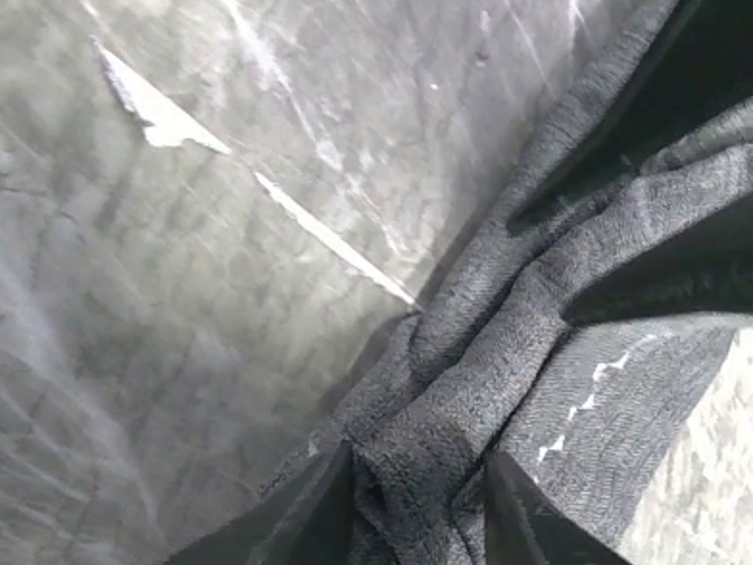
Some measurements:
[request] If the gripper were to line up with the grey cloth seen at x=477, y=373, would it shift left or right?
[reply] right
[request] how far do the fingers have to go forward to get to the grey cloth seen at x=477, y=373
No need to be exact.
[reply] 3cm
